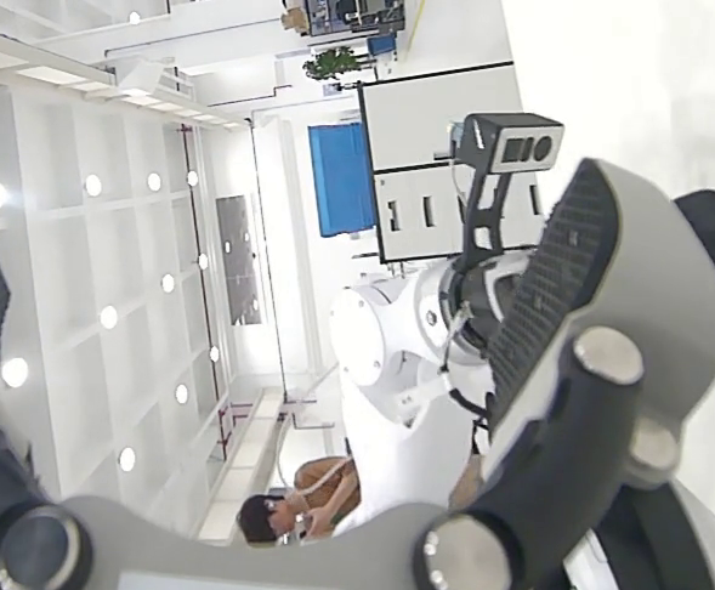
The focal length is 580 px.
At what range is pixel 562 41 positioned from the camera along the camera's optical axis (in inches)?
22.49

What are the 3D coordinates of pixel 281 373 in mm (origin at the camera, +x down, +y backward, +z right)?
(801, -6482, -742)

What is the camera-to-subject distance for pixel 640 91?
0.452 meters

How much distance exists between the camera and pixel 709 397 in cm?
48.5

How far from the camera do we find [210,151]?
5.847 metres

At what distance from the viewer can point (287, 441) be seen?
6.543 m

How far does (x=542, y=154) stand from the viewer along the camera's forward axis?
0.397 meters

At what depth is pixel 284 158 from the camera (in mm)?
5820

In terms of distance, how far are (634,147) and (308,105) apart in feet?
18.242

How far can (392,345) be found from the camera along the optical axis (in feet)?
1.474

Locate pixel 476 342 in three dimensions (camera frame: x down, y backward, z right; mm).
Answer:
(27, -412, 78)

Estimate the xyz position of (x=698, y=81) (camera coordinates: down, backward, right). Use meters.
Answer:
(-0.131, -0.376, 0.210)

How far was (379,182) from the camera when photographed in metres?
2.176

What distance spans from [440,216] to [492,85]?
0.515m
